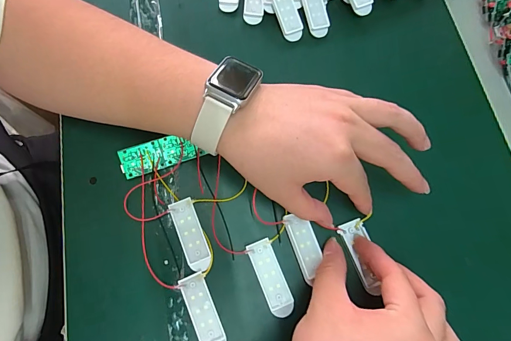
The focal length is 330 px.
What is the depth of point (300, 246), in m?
0.266
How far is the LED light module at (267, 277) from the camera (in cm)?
26.4
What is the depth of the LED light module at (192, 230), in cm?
27.2
